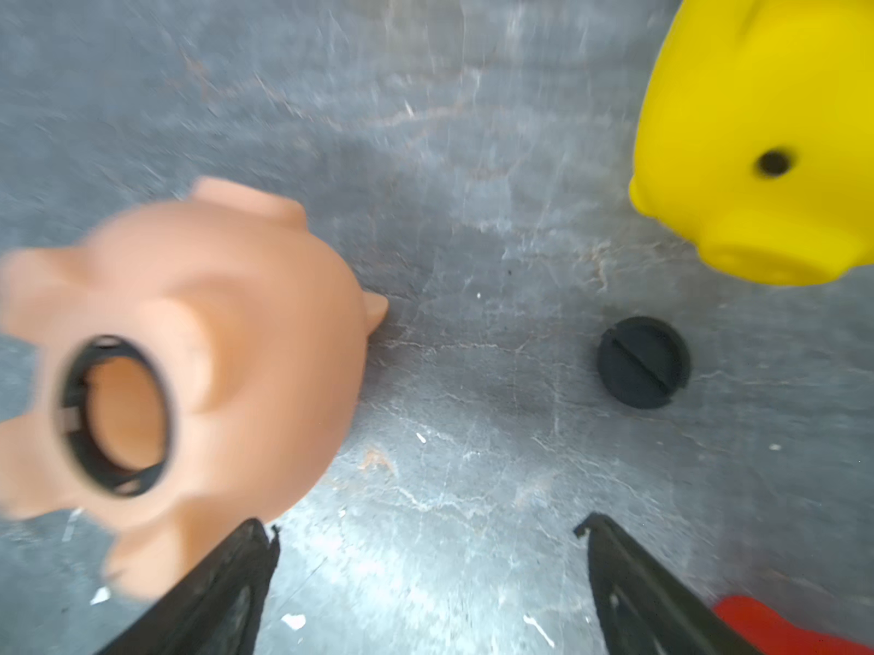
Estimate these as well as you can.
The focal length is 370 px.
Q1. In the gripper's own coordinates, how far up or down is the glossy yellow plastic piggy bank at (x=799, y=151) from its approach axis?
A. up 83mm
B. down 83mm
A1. A

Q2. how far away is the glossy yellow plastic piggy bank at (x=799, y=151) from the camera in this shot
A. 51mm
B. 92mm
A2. B

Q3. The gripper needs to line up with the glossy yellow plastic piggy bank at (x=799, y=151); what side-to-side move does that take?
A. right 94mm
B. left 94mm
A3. A

